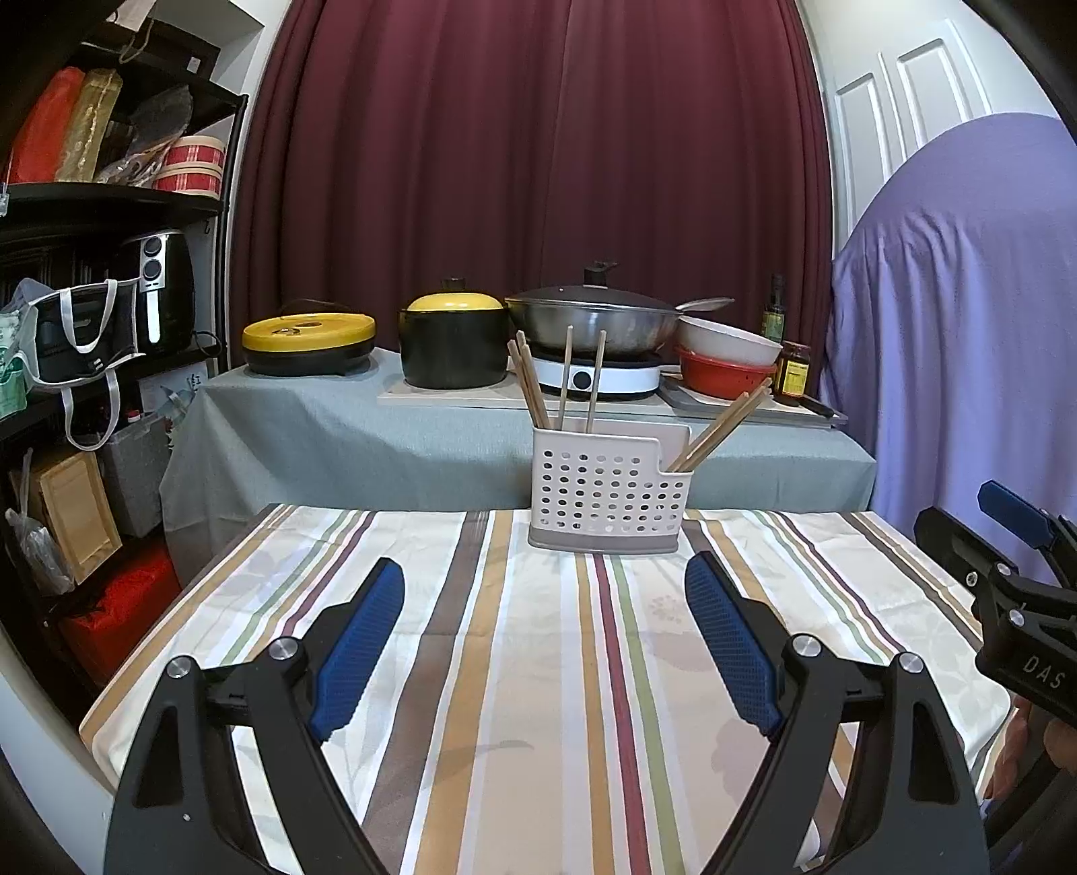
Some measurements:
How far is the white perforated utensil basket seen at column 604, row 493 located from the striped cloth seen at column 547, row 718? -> 258 mm
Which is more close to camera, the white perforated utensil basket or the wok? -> the white perforated utensil basket
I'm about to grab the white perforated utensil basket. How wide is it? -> 183 mm
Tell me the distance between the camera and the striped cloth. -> 263 mm
